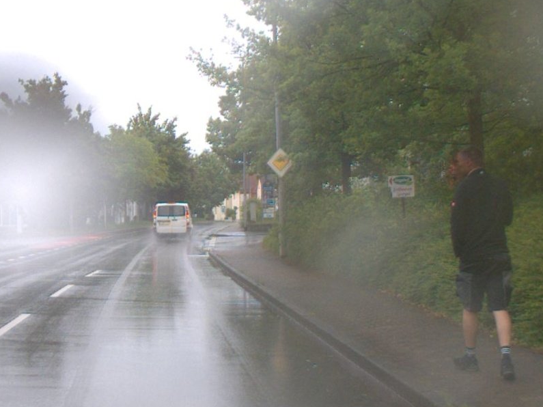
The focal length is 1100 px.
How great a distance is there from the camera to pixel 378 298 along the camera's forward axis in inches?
686

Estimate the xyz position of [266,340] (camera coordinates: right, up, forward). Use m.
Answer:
(-0.17, -3.67, 31.12)

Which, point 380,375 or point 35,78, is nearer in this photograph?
point 380,375

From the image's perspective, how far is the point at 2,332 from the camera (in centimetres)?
1328

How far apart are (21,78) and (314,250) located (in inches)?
1784

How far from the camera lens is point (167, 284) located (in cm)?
5325

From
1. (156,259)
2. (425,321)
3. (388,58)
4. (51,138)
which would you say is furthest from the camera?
(51,138)

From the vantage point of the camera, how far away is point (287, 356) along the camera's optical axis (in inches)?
1228

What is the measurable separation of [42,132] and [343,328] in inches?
2255

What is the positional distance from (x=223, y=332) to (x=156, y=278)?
2241 cm

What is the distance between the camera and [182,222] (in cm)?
5329

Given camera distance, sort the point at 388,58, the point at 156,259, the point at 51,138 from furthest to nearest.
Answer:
1. the point at 51,138
2. the point at 156,259
3. the point at 388,58

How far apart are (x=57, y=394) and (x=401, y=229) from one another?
11.5 m

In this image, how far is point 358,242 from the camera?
72.8 feet

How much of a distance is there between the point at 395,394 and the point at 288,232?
2057 cm

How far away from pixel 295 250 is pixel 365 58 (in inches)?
395

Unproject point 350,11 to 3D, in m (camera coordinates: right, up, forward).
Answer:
(1.33, 3.11, 18.92)

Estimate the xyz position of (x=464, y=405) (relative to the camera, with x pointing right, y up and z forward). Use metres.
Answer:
(1.35, -1.36, 7.99)

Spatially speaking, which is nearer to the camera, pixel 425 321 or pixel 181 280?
pixel 425 321

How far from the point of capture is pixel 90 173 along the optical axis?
69554 millimetres

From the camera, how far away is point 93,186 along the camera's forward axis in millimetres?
74068

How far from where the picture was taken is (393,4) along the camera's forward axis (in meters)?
17.6
